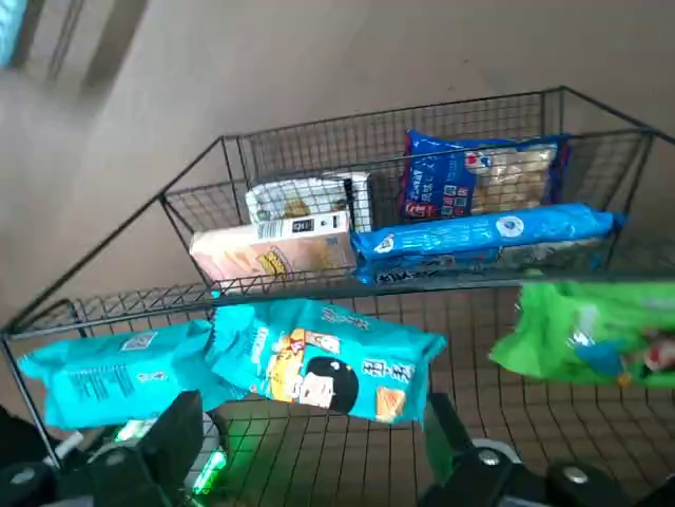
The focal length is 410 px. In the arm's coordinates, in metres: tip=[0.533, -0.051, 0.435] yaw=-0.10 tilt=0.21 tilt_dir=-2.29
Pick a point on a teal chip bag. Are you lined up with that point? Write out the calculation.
Teal chip bag: at (293, 351)
Going straight down, the gripper lands at: (334, 338)
Error right in the picture ~ -0.020 m
Error up in the picture ~ -0.006 m
Picture right, in the arm's axes = (cos(yaw), sin(yaw)) = (cos(-0.10), sin(-0.10)) = (0.995, -0.100)
Picture up, in the arm's axes = (-sin(yaw), cos(yaw)) = (0.100, 0.995)
Move = error right * picture right + error up * picture up = -0.020 * (0.995, -0.100) + (-0.006) * (0.100, 0.995) = (-0.021, -0.004) m
Goal = tip + move = (0.533, -0.051) + (-0.021, -0.004) = (0.512, -0.055) m
Length of the move = sqrt((-0.021)**2 + (-0.004)**2) = 0.021 m
Lined up (within 0.02 m)? 0.021 >= 0.02, so no
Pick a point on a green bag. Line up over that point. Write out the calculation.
Green bag: at (582, 333)
Going straight down, the gripper lands at: (334, 338)
Error right in the picture ~ 0.110 m
Error up in the picture ~ 0.014 m
Picture right, in the arm's axes = (cos(yaw), sin(yaw)) = (cos(-0.10), sin(-0.10)) = (0.995, -0.100)
Picture up, in the arm's axes = (-sin(yaw), cos(yaw)) = (0.100, 0.995)
Move = error right * picture right + error up * picture up = 0.110 * (0.995, -0.100) + 0.014 * (0.100, 0.995) = (0.111, 0.003) m
Goal = tip + move = (0.533, -0.051) + (0.111, 0.003) = (0.644, -0.048) m
Length of the move = sqrt(0.111**2 + 0.003**2) = 0.111 m
Lined up already (within 0.02 m)? 0.111 >= 0.02, so no
